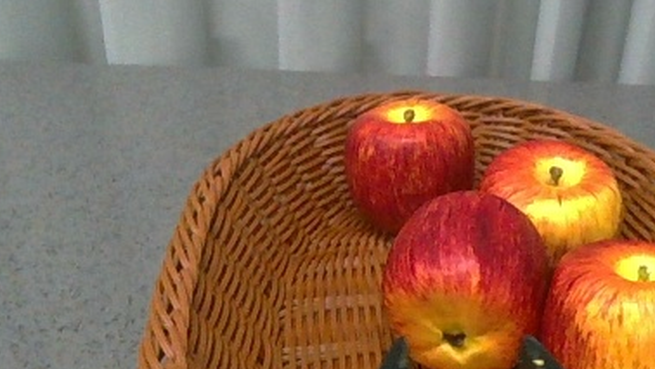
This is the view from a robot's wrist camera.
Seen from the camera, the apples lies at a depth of 25.6 centimeters.
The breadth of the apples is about 6.3 centimeters.
